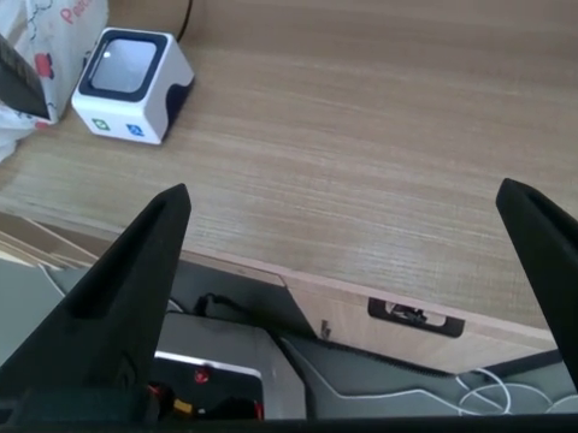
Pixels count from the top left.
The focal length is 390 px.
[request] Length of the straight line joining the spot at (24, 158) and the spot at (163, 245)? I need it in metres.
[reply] 0.472 metres
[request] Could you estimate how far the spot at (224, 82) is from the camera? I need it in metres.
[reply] 0.495 metres
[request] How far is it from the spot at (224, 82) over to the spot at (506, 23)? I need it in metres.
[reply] 0.368 metres
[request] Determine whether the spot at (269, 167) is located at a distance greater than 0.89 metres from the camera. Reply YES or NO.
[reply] NO
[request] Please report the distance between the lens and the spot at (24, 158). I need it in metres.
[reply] 0.476 metres
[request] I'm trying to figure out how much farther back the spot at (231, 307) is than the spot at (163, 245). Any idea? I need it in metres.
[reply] 0.963 metres
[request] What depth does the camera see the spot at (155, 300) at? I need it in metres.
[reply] 0.097 metres
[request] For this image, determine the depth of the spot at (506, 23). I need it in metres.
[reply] 0.483 metres
